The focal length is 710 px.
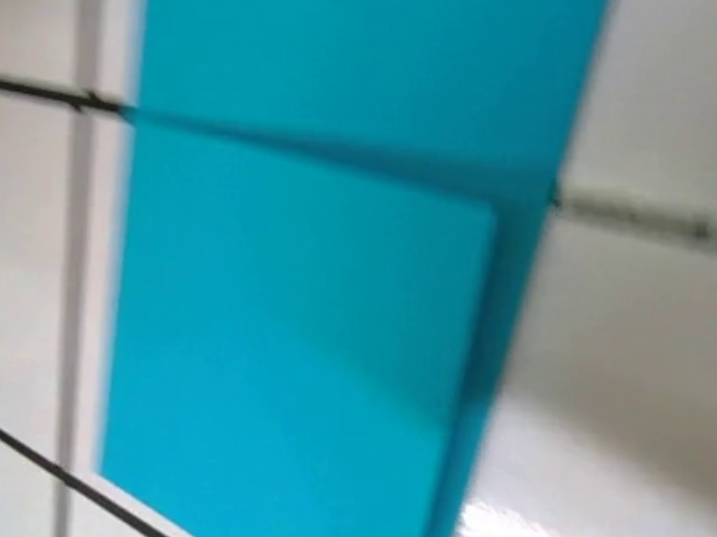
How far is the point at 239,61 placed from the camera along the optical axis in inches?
5.51

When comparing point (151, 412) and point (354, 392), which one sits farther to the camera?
point (151, 412)

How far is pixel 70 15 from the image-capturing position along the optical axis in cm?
16.3

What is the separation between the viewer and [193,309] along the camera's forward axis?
154mm

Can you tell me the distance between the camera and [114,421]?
172 mm

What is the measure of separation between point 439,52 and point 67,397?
0.130 meters

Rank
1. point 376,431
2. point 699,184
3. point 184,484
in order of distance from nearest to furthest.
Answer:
point 699,184
point 376,431
point 184,484

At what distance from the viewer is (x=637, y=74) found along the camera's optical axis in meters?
0.105

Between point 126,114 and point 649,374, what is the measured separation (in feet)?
0.388

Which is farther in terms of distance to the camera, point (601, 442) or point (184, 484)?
point (184, 484)

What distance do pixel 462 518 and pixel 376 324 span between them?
3.8 cm

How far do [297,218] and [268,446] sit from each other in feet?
0.159

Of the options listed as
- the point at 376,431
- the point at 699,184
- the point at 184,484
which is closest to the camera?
the point at 699,184

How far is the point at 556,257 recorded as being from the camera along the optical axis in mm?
113

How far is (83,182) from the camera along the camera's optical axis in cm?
16.8

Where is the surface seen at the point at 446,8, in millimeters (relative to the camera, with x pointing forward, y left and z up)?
(118, -14, 41)

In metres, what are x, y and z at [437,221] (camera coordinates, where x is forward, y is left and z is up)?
(0.122, -0.013, 0.008)

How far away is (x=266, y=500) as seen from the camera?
0.484 feet

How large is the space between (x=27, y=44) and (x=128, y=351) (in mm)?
80

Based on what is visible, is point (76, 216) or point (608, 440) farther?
point (76, 216)

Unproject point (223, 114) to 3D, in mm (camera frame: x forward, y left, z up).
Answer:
(143, 27, 31)

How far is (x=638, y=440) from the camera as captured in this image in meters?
0.109

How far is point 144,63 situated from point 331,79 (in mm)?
48
